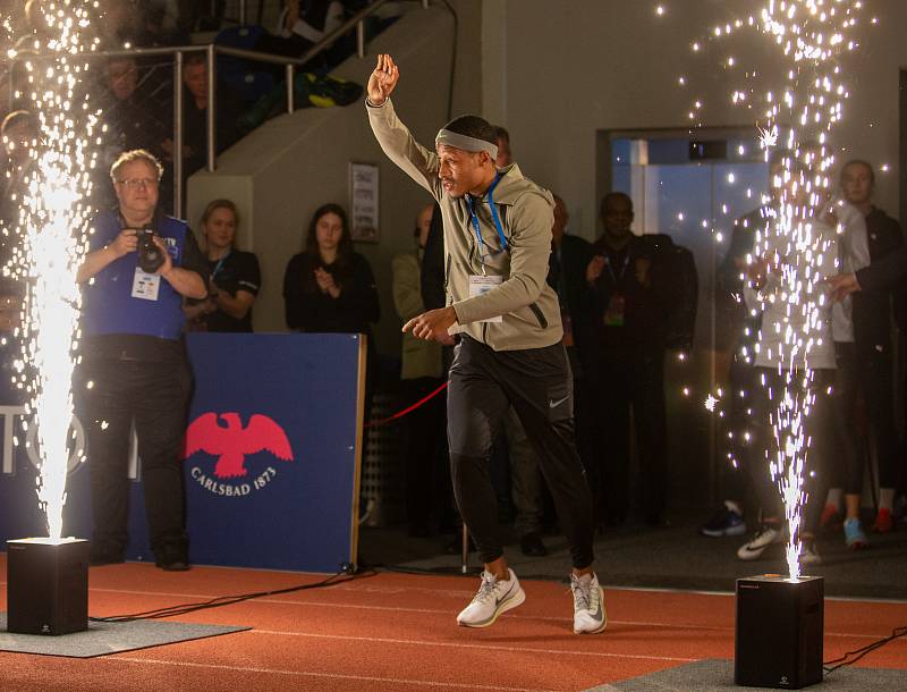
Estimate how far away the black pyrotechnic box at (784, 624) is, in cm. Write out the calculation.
Edge pixels: (777, 574), (777, 688)
Real span ≈ 36.2 cm
Span in the image = 688 - 574 = 114 px
Focal length ≈ 1620 px
Distance = focal length × real span / span in the image = 1620 × 36.2 / 114 = 514.4 cm
